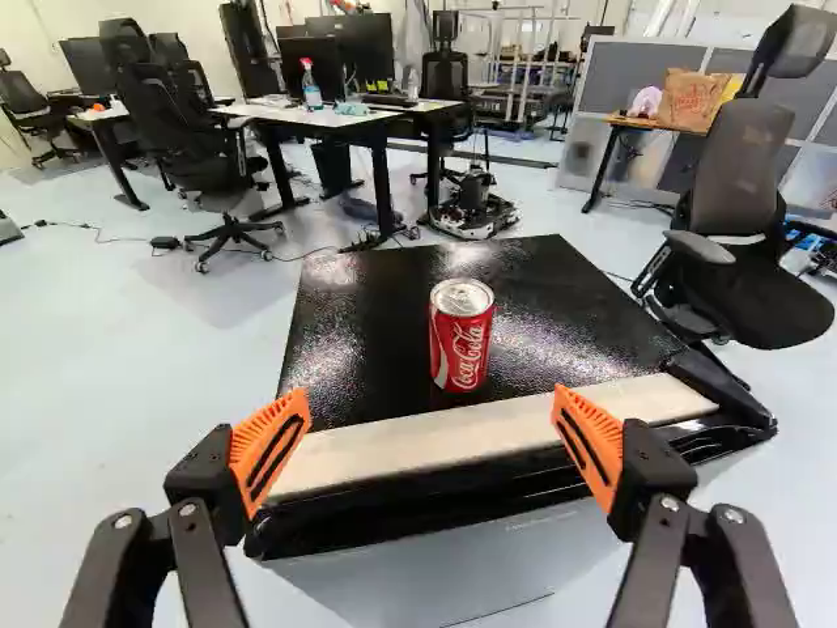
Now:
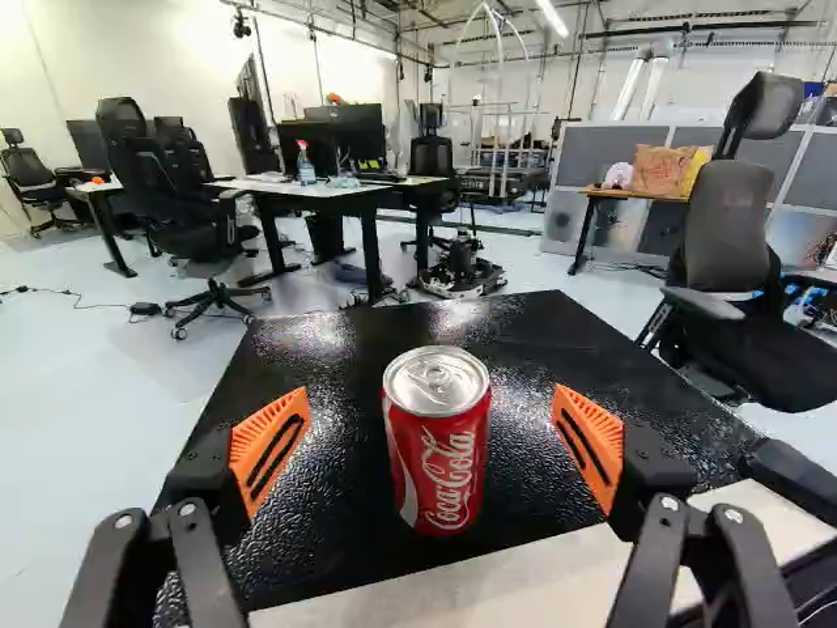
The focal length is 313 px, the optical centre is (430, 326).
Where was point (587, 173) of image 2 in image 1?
[613, 98]
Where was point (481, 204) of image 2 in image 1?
[497, 130]
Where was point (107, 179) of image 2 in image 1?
[108, 106]
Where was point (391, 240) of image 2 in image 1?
[401, 172]
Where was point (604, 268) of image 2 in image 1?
[620, 206]
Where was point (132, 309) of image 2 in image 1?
[153, 243]
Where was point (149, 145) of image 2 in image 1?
[155, 72]
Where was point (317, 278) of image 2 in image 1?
[327, 213]
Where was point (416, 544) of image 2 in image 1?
[442, 398]
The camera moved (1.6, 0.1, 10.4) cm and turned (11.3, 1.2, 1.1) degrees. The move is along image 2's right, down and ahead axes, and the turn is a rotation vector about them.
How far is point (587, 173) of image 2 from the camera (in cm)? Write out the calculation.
Match in image 1: (613, 98)
Lens distortion: small
With the camera's turn undone = (613, 98) rotated by (-11.3, -1.2, -1.1) degrees = (582, 181)
Disparity in y = 181 - 173 = 8 px, too small to triangulate
Depth by eye: about 289.0 cm
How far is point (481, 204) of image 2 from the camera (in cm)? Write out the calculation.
Match in image 1: (497, 130)
Lens distortion: small
With the camera's turn undone = (497, 130) rotated by (-11.3, -1.2, -1.1) degrees = (481, 207)
Disparity in y = 207 - 204 = 3 px, too small to triangulate
Depth by eye: about 567.1 cm
